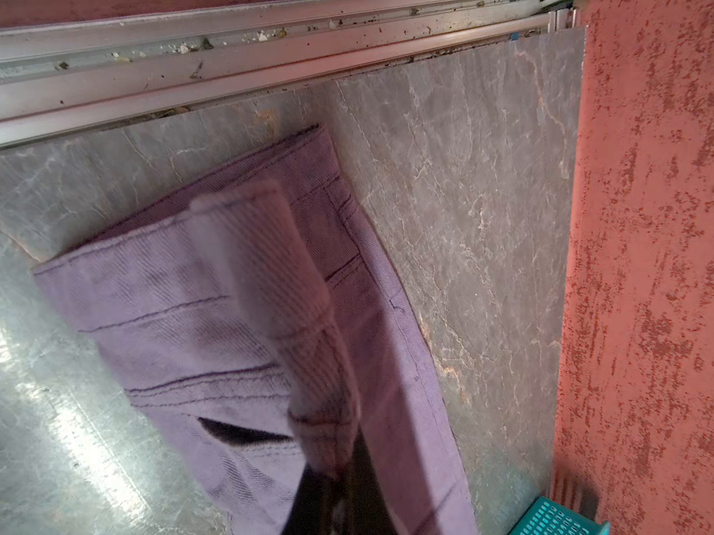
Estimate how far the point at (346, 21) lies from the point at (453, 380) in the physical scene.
The distance is about 373 millimeters.
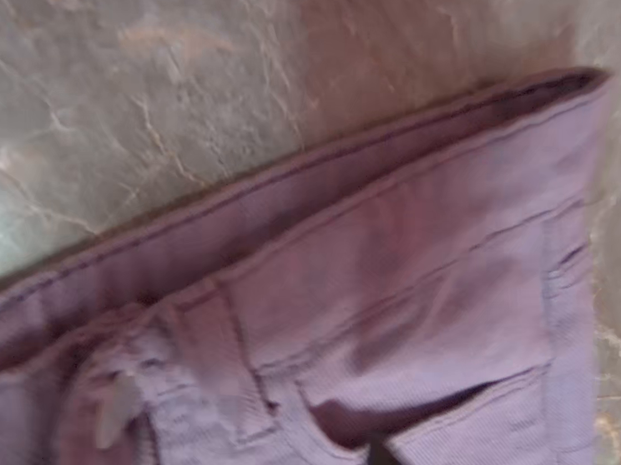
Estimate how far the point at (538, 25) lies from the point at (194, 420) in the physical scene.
The distance is about 145 millimeters.
